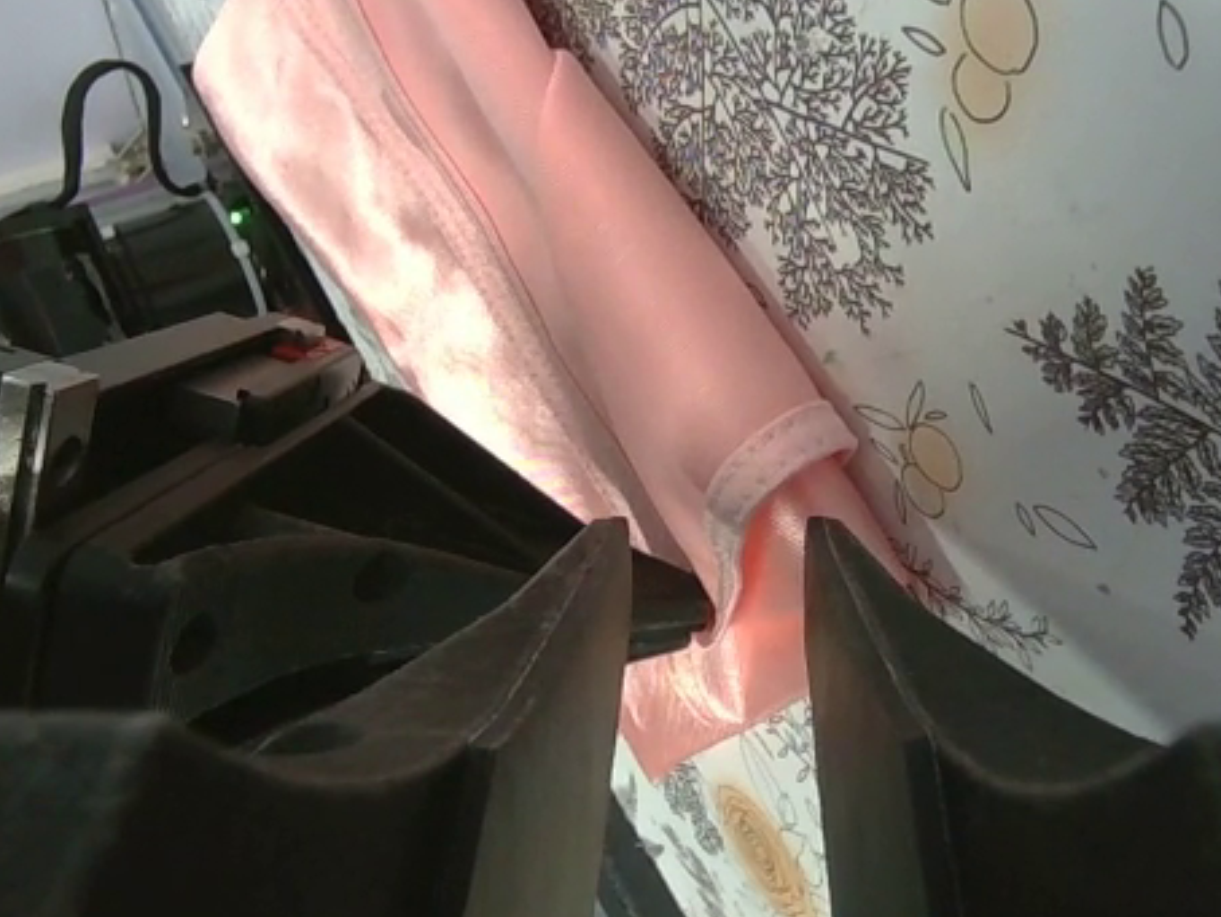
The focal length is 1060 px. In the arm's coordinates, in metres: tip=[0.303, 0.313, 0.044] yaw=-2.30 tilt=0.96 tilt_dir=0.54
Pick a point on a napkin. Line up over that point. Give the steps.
Napkin: at (482, 208)
Spot straight below the gripper: (826, 487)
Error right in the image ≈ -0.112 m
Error up in the image ≈ 0.003 m
Image right, in the arm's axes = (cos(yaw), sin(yaw)) = (cos(-2.30), sin(-2.30)) = (-0.666, -0.746)
Image up, in the arm's axes = (-sin(yaw), cos(yaw)) = (0.746, -0.666)
Move = error right × image right + error up × image up = -0.112 × (-0.666, -0.746) + 0.003 × (0.746, -0.666) = (0.077, 0.082) m
New position = tip + move = (0.303, 0.313) + (0.077, 0.082) = (0.380, 0.395) m
Length of the move = √(0.077² + 0.082²) = 0.112 m
Already lined up (within 0.02 m)? 0.112 ≥ 0.02, so no
